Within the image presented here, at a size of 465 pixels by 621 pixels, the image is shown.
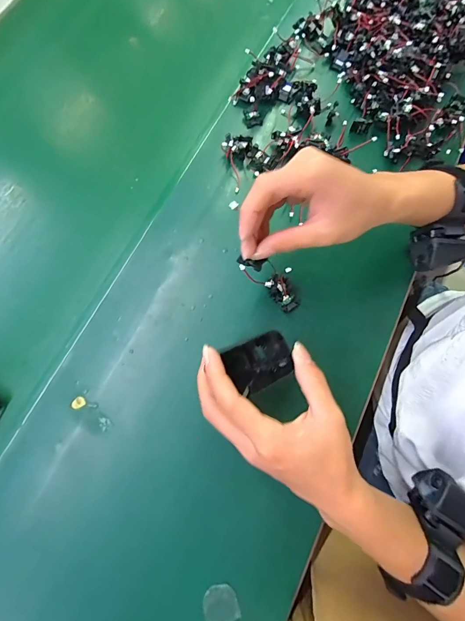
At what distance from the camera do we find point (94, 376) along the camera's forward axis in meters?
0.355

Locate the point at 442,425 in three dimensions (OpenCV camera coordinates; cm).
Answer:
(20.2, 10.8, 34.1)

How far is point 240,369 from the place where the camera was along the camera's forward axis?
307 millimetres

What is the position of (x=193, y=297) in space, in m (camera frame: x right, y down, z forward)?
(-0.043, -0.017, 0.374)

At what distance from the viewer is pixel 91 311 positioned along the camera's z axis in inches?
14.73

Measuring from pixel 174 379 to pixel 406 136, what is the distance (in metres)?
0.402

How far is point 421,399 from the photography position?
0.361m

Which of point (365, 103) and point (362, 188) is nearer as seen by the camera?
point (362, 188)

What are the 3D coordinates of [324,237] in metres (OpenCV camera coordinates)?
(0.074, -0.061, 0.268)

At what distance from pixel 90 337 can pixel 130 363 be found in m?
0.052

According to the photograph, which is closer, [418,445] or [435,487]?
[435,487]

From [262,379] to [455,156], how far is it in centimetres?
37.6

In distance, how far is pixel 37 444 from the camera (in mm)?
345

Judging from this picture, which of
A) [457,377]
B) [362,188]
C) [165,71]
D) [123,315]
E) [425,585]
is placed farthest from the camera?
[165,71]

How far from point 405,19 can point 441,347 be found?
402mm

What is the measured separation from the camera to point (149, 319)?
0.368 m

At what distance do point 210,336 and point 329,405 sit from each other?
14.8cm

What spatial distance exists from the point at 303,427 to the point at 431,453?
188 millimetres

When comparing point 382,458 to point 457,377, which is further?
point 382,458

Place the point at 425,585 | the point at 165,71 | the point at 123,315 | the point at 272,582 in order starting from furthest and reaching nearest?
the point at 165,71, the point at 272,582, the point at 123,315, the point at 425,585

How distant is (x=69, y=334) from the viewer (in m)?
0.370

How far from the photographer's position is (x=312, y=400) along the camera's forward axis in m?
0.275

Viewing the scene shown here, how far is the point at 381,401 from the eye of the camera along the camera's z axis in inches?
17.96
